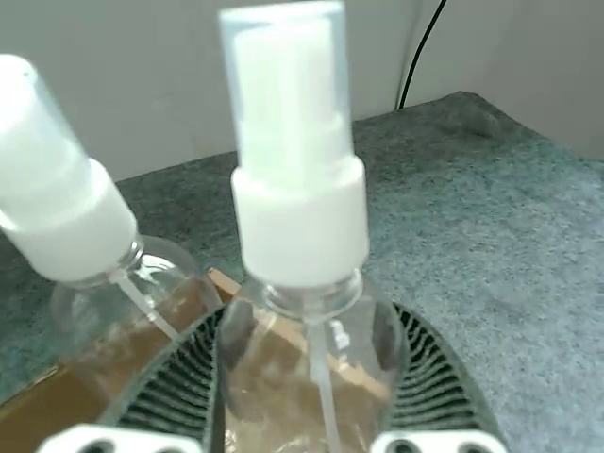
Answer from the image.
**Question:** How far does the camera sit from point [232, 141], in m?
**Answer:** 0.344

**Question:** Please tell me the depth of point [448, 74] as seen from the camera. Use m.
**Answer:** 0.411

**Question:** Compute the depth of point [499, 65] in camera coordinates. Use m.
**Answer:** 0.436

